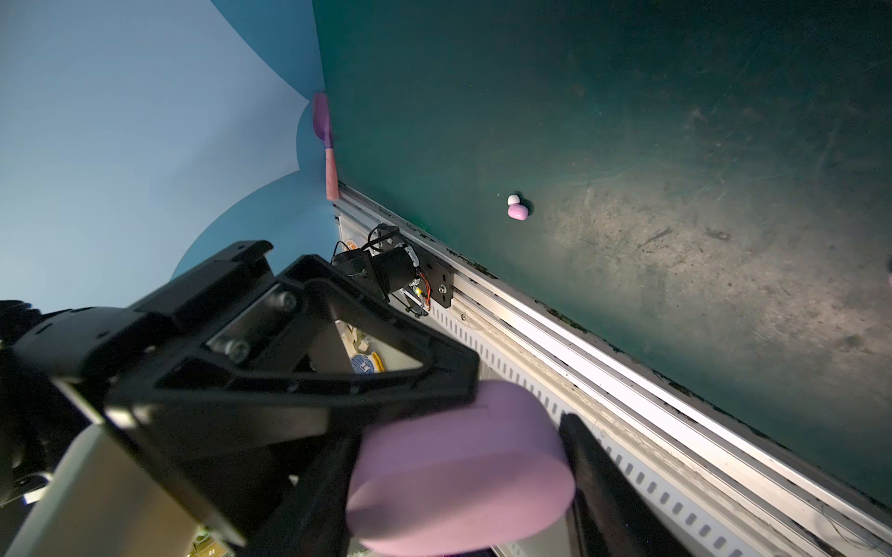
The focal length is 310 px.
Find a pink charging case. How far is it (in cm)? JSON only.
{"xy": [462, 482], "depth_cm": 7.4}
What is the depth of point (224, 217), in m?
0.611
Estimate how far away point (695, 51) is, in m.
0.194
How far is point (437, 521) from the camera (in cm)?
7.9
